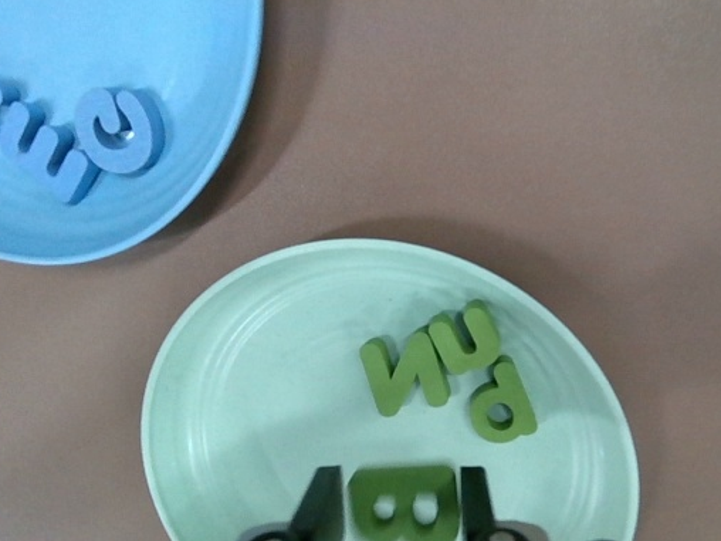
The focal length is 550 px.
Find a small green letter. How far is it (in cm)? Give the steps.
Position in the image: (504, 418)
Edge pixels: (471, 412), (525, 392)
Apparent span = sqrt((525 - 471)^2 + (412 - 392)^2) = 58 px
Real span ≈ 2.3 cm
Depth = focal length * real span / apparent span = 550 * 2.3 / 58 = 21.8 cm
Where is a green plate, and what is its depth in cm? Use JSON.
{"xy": [260, 398], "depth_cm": 23.8}
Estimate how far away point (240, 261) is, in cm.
22.8
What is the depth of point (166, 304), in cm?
23.9
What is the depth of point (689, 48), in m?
0.181
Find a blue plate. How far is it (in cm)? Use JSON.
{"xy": [166, 24], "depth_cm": 20.1}
